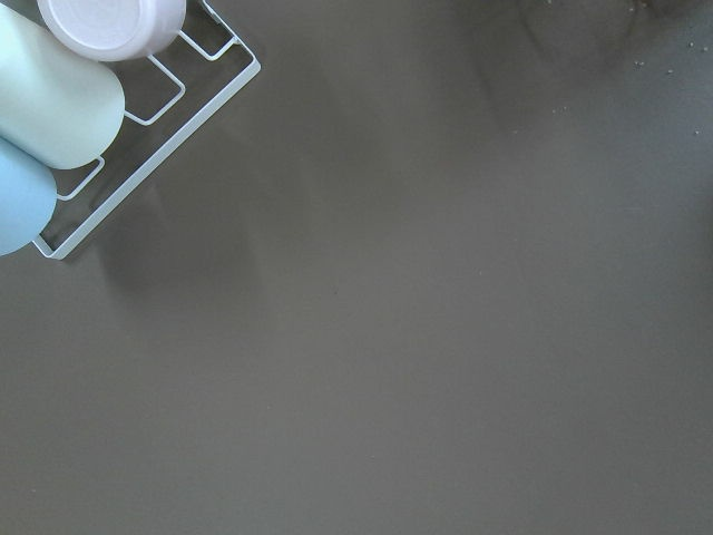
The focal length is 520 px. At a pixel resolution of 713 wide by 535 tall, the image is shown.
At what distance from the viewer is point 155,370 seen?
1.320ft

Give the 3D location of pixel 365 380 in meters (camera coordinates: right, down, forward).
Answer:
(0.007, 0.081, 0.382)

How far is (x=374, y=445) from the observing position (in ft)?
1.236

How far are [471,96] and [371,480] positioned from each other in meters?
0.293

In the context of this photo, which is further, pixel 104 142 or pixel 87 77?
pixel 104 142

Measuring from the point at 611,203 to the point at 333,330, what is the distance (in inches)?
8.68

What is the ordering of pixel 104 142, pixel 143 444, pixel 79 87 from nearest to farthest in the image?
1. pixel 79 87
2. pixel 104 142
3. pixel 143 444

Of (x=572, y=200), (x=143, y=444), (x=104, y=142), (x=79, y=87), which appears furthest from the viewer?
(x=143, y=444)

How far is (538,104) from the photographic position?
38.3 cm

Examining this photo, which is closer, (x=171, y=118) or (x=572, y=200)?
(x=572, y=200)

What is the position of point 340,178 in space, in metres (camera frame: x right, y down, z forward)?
(-0.013, -0.070, 0.397)

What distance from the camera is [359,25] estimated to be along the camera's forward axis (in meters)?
0.405

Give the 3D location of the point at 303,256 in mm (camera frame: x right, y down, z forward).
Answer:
(-41, -10, 395)

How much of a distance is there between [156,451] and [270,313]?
0.137 metres

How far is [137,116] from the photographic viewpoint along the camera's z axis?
419 mm

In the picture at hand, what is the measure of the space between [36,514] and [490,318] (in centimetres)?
38.3

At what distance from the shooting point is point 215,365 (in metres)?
0.397

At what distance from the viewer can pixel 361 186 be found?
39.4 centimetres

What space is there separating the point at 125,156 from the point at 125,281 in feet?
0.331

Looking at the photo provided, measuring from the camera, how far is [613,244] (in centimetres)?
36.8

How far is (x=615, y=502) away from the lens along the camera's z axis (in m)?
0.353

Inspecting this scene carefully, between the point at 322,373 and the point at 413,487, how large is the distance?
0.340 ft

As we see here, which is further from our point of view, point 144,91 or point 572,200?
point 144,91
